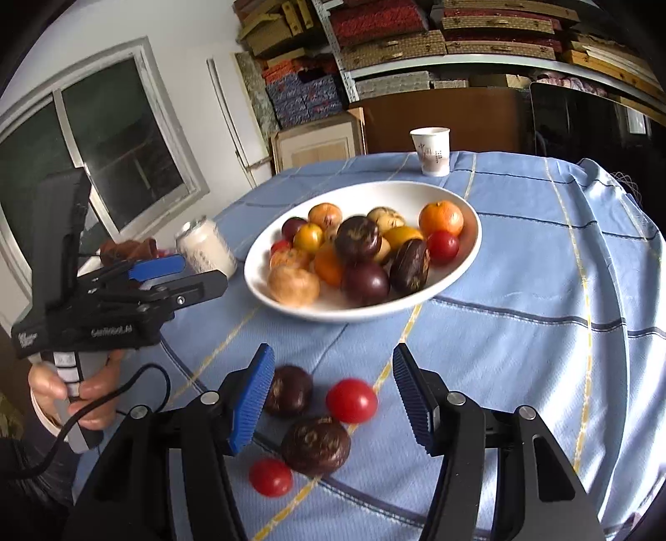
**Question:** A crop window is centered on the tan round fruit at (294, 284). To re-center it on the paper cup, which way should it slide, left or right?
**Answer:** right

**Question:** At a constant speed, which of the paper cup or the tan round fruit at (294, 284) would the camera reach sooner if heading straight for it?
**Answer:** the tan round fruit

